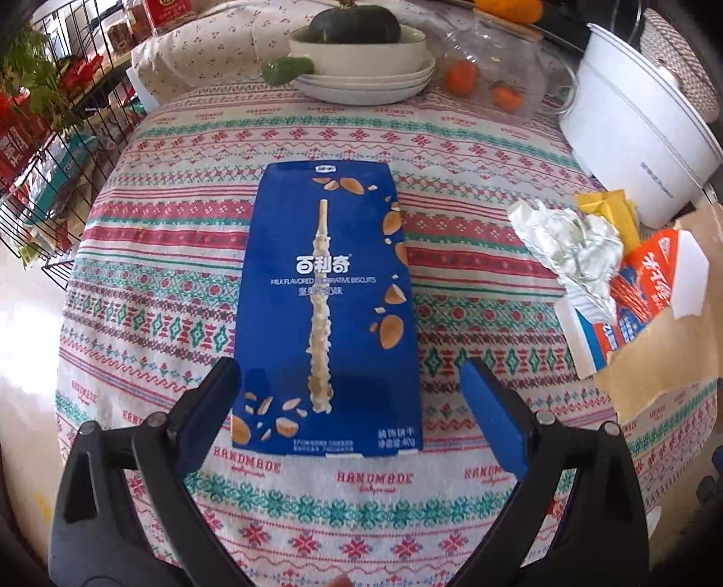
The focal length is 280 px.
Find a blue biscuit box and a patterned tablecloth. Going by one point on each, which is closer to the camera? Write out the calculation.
Blue biscuit box: at (326, 298), depth ≈ 13.3 cm
Patterned tablecloth: at (452, 190), depth ≈ 19.7 cm
Depths: 13.3 < 19.7
Answer: blue biscuit box
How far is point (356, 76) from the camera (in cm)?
20.3
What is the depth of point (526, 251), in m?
0.177
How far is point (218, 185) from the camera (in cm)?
19.8
